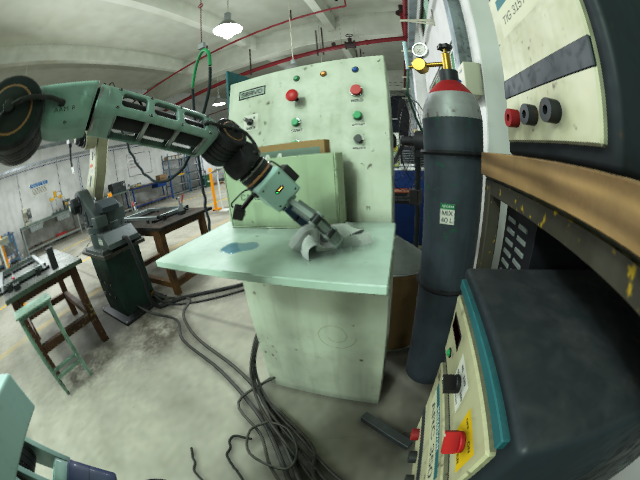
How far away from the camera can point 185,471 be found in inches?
24.61

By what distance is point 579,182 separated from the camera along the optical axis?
17.4 centimetres

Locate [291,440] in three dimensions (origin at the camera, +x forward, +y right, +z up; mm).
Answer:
(797, -115, -811)

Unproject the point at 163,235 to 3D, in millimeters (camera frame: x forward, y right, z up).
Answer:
(1857, -1319, 38)

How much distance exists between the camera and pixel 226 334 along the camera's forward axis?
1.532 m

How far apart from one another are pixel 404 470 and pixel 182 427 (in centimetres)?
99.1

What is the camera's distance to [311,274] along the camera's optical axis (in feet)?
1.447

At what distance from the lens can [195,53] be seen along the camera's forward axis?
19.242 ft

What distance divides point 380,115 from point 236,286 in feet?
6.141

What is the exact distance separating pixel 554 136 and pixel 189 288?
100.56 inches

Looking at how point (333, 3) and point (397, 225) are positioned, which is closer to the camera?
point (397, 225)

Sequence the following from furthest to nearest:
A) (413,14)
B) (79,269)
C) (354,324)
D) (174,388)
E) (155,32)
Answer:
(155,32) → (79,269) → (413,14) → (174,388) → (354,324)

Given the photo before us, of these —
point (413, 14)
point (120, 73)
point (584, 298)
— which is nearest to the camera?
point (584, 298)

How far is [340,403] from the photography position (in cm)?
100.7

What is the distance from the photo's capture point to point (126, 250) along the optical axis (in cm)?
165.1

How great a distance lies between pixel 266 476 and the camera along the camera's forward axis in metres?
0.660

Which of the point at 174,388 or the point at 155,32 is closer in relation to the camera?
the point at 174,388

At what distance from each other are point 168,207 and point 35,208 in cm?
722.0

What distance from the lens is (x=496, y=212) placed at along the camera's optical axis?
22.34 inches

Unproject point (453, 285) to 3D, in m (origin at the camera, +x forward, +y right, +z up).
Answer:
(0.830, 0.489, -0.167)

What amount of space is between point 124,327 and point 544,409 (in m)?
2.352

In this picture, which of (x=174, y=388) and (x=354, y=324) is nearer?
(x=354, y=324)

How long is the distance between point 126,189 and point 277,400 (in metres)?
10.080
